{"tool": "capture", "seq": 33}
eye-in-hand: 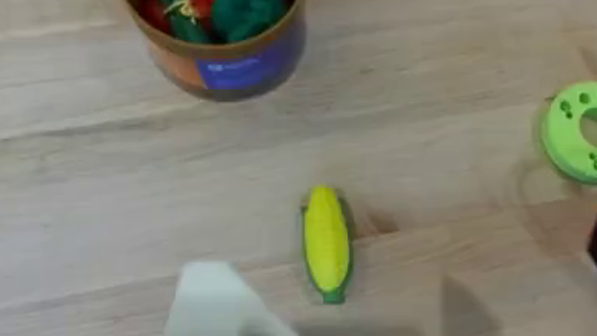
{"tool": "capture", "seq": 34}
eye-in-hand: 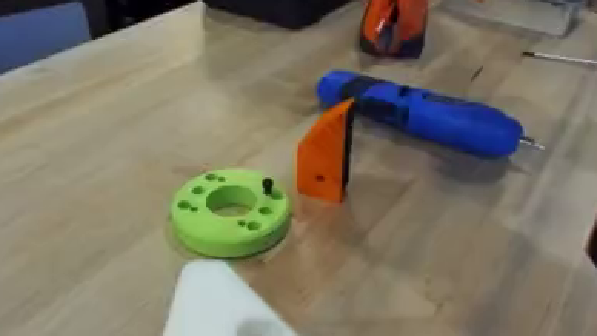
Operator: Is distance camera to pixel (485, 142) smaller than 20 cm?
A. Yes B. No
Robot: B
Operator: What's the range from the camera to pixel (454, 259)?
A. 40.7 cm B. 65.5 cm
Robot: A
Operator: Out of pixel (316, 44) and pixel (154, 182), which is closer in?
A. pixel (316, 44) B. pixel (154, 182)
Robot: B
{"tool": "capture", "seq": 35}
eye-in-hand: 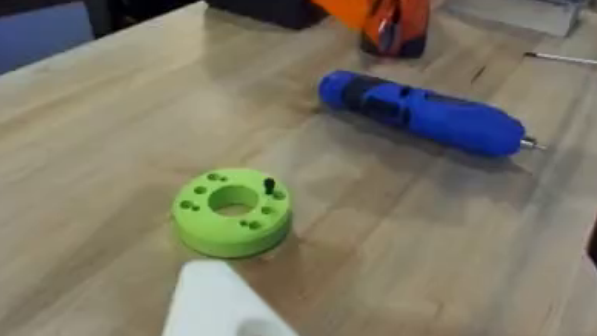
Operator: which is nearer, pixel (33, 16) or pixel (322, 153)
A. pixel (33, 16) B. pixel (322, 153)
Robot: B
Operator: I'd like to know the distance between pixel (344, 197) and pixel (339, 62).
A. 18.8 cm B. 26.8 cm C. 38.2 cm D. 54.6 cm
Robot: B
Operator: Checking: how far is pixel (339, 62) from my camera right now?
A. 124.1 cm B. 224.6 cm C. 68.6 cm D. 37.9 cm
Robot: C
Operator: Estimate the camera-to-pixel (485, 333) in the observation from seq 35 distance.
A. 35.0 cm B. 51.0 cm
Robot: A
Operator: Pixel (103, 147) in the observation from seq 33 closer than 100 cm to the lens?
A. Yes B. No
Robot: A
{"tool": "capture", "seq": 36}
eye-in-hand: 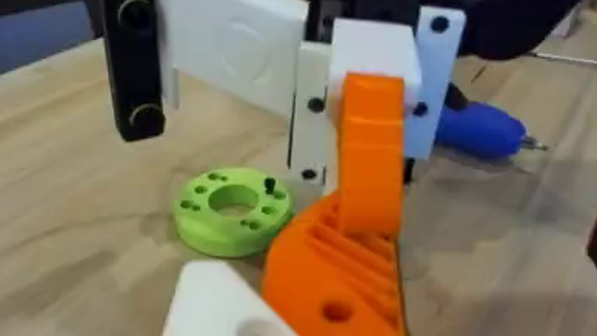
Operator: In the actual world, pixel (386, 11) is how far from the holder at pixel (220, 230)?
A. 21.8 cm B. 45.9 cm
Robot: A
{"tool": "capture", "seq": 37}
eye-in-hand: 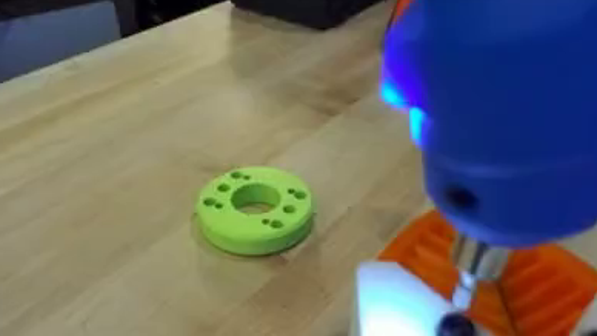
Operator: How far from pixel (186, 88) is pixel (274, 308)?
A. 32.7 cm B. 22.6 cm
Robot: A
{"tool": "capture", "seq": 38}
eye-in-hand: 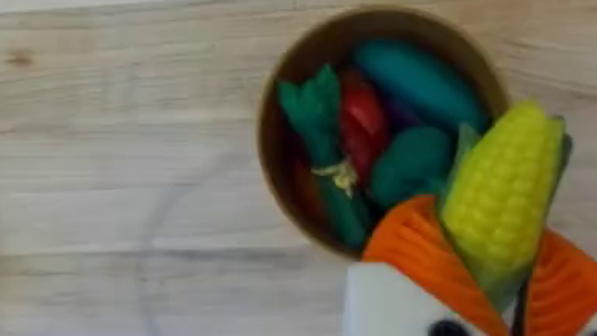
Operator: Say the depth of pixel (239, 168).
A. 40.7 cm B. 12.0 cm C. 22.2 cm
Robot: A
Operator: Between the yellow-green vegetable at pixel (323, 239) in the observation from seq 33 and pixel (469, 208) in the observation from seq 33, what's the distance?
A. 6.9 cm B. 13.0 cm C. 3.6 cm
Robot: B
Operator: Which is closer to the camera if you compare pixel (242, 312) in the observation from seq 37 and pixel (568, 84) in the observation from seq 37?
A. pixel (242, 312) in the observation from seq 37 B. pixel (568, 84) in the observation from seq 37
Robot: B
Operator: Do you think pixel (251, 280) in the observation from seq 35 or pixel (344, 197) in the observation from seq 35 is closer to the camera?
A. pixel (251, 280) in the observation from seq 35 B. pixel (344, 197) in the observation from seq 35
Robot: A
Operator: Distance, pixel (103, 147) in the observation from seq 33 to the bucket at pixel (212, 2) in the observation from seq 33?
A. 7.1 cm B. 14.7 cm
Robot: B
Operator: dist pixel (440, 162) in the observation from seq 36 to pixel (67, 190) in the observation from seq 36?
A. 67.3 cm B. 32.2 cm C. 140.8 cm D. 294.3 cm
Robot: B
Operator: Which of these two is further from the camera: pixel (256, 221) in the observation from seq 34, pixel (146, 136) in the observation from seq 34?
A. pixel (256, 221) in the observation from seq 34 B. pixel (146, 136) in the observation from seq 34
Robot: B
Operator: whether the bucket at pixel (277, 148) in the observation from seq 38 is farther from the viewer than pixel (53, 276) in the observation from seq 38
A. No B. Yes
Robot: A
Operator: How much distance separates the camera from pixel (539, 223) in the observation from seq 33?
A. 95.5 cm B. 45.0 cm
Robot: B
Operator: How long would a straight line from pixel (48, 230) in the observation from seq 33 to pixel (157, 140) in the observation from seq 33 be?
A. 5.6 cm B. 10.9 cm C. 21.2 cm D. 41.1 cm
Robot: B
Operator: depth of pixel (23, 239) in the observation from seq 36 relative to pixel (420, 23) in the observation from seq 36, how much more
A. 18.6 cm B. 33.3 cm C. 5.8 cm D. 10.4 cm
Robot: A
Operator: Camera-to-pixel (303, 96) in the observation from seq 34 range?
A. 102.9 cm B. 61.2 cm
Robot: B
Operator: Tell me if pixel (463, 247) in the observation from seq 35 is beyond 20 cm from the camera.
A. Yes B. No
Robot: A
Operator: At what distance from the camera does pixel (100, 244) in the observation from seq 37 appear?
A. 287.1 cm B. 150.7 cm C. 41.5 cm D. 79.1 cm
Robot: C
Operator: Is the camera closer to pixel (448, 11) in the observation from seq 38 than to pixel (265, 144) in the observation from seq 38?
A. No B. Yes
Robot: A
